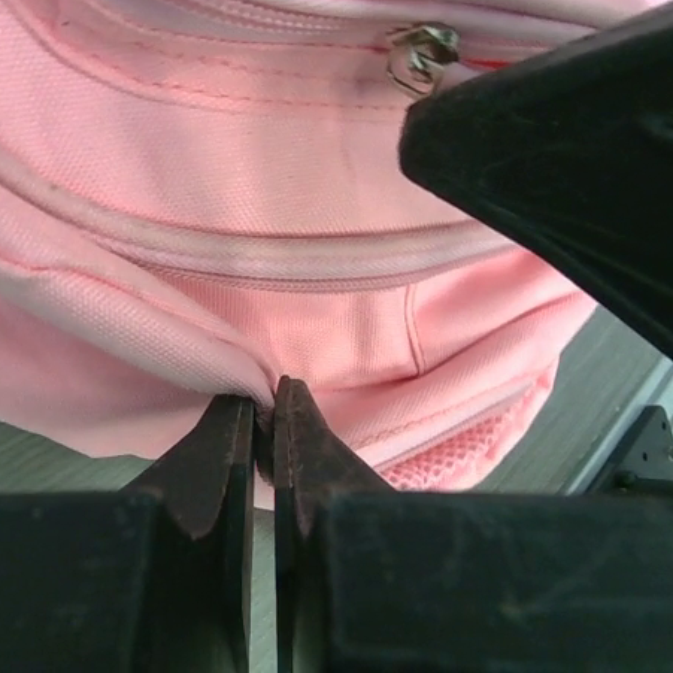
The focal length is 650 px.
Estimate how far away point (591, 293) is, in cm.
9.7
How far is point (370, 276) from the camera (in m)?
0.137
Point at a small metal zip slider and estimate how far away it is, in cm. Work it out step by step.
Pixel: (424, 42)
Opposite edges: (388, 61), (455, 61)
Size in the image = 455 - 388 = 67 px
True size: about 1.2 cm
Depth = focal length * true size / size in the image = 650 * 1.2 / 67 = 11.6 cm
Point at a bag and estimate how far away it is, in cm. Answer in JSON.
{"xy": [73, 139], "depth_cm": 11.8}
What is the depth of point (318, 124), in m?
0.127
